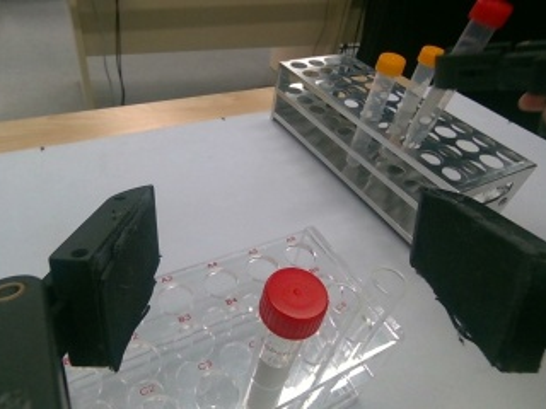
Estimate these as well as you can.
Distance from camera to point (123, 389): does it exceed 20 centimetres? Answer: No
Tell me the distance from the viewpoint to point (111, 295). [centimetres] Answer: It's about 6.6 centimetres away.
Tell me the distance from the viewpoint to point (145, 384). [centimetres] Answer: I'd estimate 14.2 centimetres.
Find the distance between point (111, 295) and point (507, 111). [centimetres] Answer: My estimate is 128.6 centimetres.
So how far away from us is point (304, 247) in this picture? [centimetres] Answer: It's roughly 20.9 centimetres from the lens.
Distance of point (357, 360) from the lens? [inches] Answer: It's 6.5 inches away.
